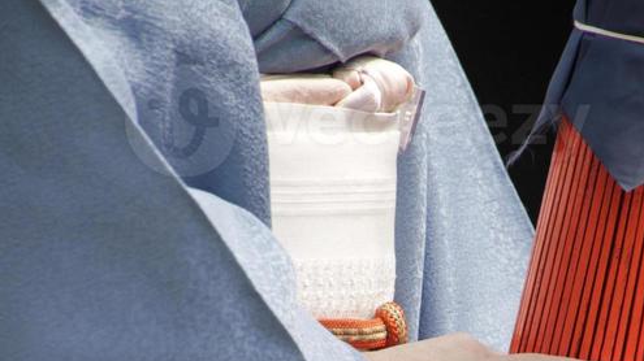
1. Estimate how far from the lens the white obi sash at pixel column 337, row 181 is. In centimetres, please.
Approximately 133.4 cm.
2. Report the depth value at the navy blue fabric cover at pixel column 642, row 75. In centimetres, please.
Somewhere near 128.3 cm.
